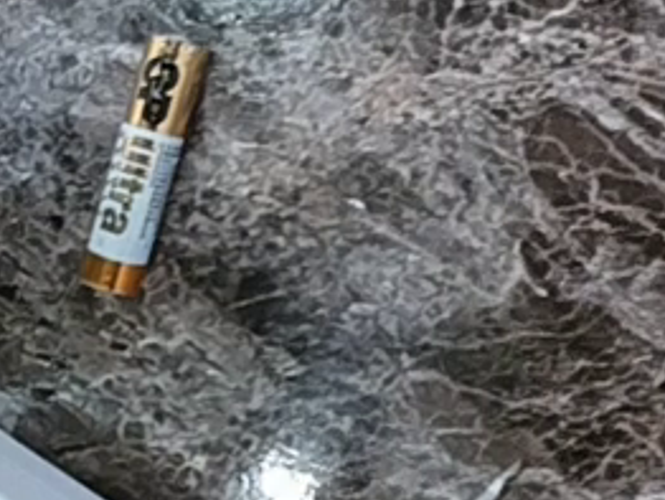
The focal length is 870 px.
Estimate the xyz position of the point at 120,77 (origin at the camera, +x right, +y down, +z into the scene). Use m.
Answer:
(-0.035, -0.030, 0.144)

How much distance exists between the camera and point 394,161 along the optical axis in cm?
13.3

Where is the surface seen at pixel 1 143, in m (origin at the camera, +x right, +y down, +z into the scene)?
(-0.060, -0.021, 0.152)

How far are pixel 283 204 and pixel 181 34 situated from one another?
0.033 m

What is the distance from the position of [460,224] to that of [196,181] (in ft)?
0.143

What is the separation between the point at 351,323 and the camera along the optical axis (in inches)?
5.35

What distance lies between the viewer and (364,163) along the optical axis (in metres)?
0.134

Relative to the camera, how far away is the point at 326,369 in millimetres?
137

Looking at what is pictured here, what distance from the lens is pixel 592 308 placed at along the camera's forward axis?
12.6cm

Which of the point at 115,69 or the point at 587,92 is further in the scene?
the point at 115,69

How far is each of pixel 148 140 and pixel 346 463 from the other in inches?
2.36

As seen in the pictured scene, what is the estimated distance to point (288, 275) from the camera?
0.454 ft

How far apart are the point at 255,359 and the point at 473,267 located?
0.038 m

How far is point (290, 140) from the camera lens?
137mm

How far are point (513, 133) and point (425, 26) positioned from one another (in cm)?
2.1

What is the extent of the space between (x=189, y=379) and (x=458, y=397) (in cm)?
4.5

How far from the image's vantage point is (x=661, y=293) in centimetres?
12.3

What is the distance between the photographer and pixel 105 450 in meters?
0.149

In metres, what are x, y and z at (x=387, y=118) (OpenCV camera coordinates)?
(0.009, -0.020, 0.133)
